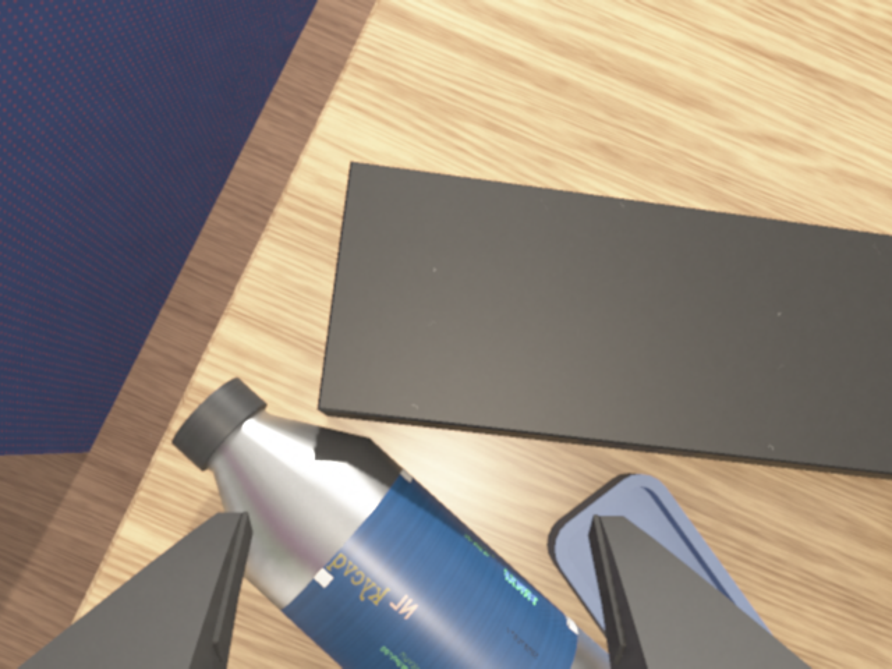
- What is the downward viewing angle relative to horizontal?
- 79°
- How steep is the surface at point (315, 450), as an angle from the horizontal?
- 47°
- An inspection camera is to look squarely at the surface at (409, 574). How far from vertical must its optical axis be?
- 15°
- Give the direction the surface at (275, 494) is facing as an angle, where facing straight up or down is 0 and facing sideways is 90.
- 29°
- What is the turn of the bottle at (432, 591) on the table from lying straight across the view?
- 41°
